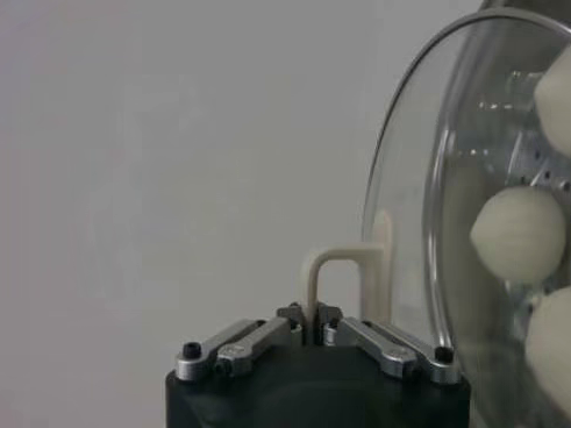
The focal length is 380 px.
- how far away is point (322, 75) from point (127, 86)
Report lengths in centimeters. Just the number.
= 27.9
- is point (322, 75) closer than 40 cm to the camera
True or false?
= false
- Estimate depth: point (333, 278). Report lengths in centimeters. Just the number.
= 54.2
- How far does point (98, 91) lie from the point of view of this shot in centimeters? Just the number.
= 54.5
- Less than 80 cm between the lens and point (11, 108)? True or false?
= true
- From this vantage point, how far off is point (255, 45) in centimeters? Just the number.
= 54.7
- Give me the depth of point (199, 206). Report lengths in centimeters. Just the number.
= 55.5
